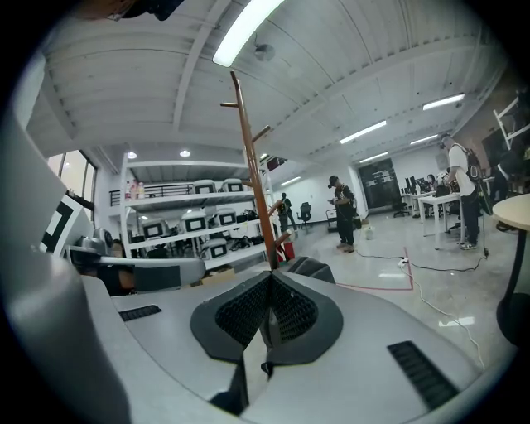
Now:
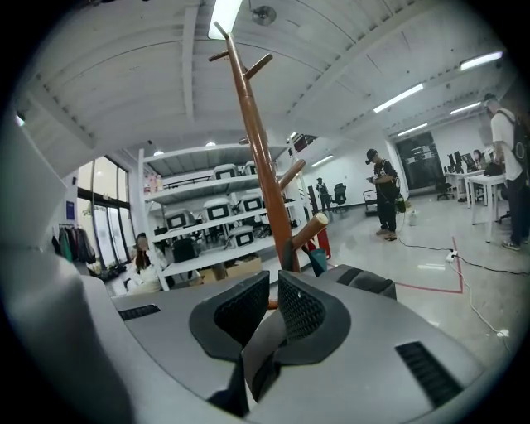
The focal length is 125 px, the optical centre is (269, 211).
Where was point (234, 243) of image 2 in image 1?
[209, 254]
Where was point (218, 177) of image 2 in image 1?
[197, 191]
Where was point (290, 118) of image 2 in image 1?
[266, 142]
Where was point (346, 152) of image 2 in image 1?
[313, 175]
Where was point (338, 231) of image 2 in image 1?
[303, 245]
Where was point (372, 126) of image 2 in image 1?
[338, 153]
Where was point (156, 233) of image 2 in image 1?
[132, 240]
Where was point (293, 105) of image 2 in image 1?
[271, 131]
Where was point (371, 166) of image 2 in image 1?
[332, 189]
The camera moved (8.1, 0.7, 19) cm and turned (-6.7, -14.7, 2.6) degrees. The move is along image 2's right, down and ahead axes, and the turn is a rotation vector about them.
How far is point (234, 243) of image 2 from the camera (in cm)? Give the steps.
In image 1: (209, 254)
Lens distortion: too large to triangulate
Estimated depth ≈ 145.2 cm
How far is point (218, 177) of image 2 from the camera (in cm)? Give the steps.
In image 1: (197, 191)
Lens distortion: too large to triangulate
Estimated depth ≈ 141.9 cm
